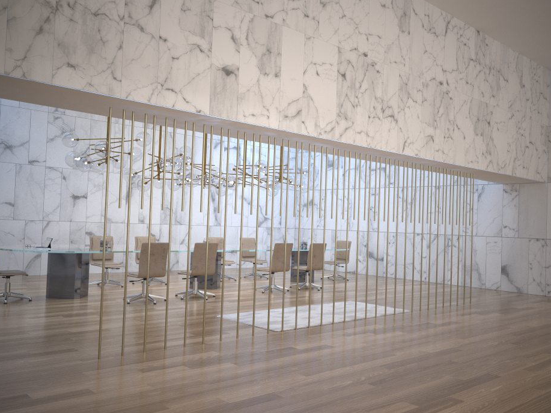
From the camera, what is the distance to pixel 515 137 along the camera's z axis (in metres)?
10.6

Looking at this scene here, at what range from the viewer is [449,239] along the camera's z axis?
43.9 ft

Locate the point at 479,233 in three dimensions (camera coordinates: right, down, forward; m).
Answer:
(4.93, 0.65, 12.80)

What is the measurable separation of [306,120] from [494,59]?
17.3ft

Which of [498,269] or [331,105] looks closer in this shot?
[331,105]

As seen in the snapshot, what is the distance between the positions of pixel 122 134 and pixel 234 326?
3.00 meters

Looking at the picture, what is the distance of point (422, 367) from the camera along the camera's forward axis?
5.23 metres

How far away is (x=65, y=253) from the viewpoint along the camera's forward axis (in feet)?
29.3

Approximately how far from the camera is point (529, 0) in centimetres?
825

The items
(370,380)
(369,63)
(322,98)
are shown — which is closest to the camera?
(370,380)

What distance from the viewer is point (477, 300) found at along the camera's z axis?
34.3 ft

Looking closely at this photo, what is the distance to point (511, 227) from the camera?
1221 cm

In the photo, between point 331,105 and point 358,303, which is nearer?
point 331,105

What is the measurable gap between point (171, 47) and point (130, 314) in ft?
13.1

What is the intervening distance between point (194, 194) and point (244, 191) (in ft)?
5.92

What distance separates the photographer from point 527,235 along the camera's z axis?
11939 mm

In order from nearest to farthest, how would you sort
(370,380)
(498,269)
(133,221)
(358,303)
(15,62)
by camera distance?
(15,62)
(370,380)
(358,303)
(498,269)
(133,221)

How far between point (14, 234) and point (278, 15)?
28.0 ft

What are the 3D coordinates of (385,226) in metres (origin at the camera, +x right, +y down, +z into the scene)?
(3.08, 0.56, 14.88)

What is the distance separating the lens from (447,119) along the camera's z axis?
890cm

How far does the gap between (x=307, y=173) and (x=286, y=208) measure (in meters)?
5.75

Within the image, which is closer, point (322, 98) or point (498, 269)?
point (322, 98)

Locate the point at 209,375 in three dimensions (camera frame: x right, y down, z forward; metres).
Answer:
(-0.59, 1.50, 4.74)
